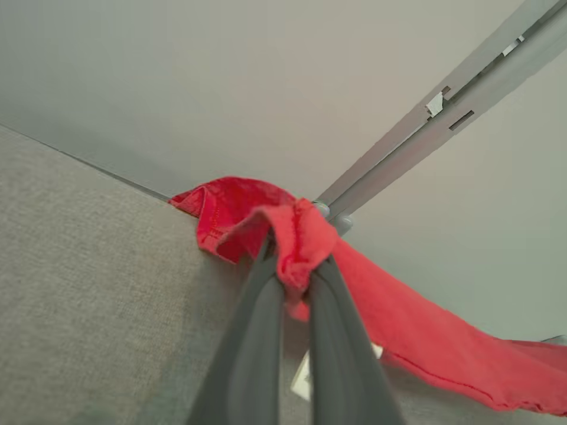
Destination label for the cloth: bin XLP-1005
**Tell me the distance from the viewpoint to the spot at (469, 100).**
364 mm.

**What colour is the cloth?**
Red

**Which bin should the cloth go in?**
XLP-1005

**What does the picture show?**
A gripper holds part of a red cloth above a grey surface, beside a pale wall with a metal rail or post.

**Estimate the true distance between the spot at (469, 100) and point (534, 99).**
83 mm.

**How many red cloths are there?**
There is one red cloth.

